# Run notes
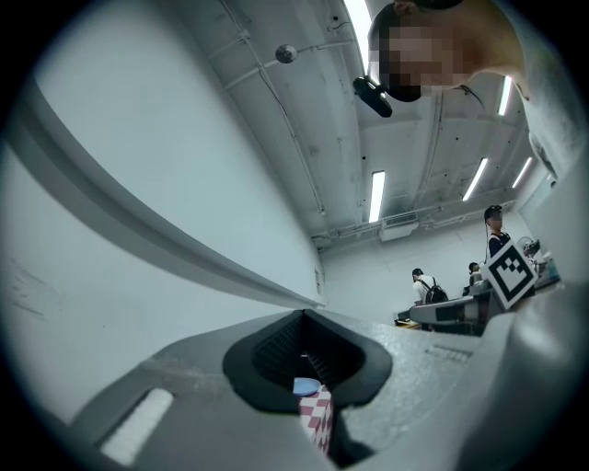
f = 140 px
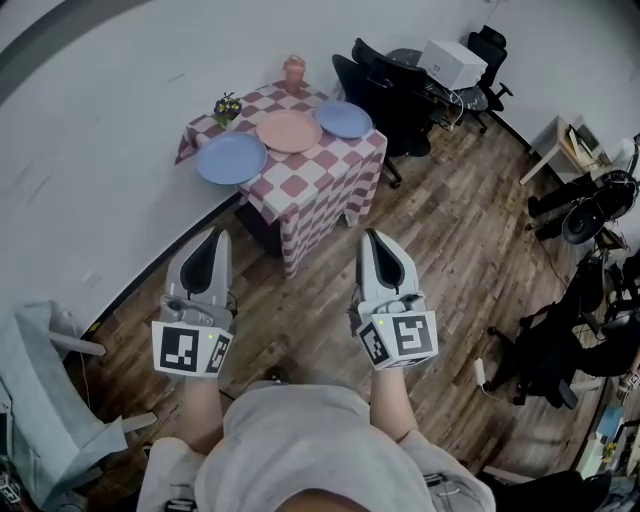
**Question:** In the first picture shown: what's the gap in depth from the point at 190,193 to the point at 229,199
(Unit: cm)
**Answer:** About 30cm

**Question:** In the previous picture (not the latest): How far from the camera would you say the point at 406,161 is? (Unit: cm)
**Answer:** About 212cm

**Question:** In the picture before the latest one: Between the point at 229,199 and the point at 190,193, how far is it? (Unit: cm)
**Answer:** About 31cm

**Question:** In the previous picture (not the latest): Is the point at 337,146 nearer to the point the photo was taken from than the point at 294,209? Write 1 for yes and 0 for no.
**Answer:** 1

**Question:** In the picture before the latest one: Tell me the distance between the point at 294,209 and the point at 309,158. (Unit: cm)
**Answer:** About 95cm

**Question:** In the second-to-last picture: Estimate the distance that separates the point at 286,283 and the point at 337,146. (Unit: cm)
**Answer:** About 210cm

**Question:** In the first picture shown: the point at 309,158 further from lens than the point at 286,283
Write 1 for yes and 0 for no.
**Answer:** 1

